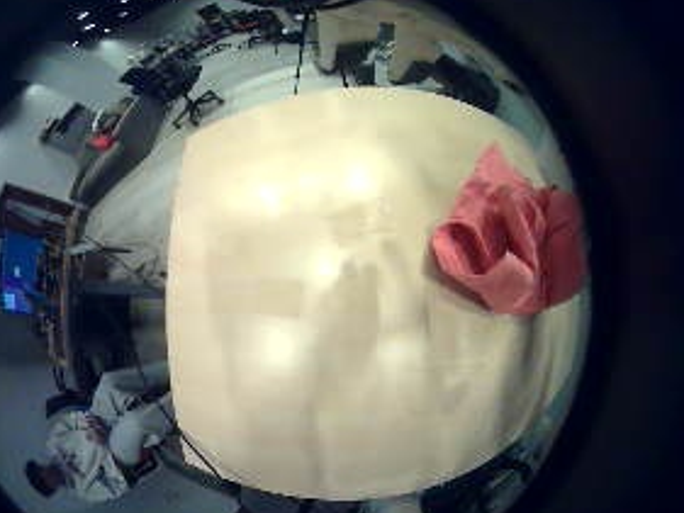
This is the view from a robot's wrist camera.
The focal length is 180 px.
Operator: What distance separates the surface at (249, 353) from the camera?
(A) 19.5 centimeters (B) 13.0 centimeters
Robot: A
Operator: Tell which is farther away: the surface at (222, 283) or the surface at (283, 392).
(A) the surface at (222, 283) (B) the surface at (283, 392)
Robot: A
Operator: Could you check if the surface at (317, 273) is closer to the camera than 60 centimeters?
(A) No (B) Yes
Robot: B
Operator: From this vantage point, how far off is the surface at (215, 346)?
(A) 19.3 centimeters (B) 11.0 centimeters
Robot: A
